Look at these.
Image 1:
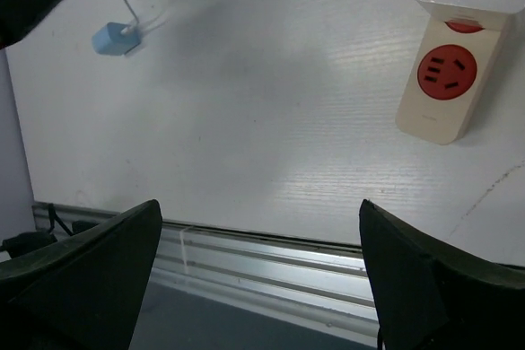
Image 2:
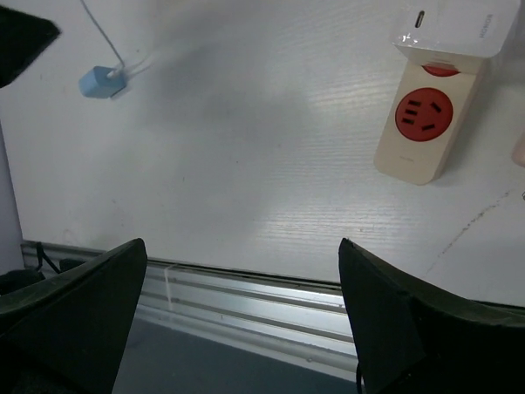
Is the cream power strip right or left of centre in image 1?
Right
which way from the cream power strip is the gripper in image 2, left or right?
Left
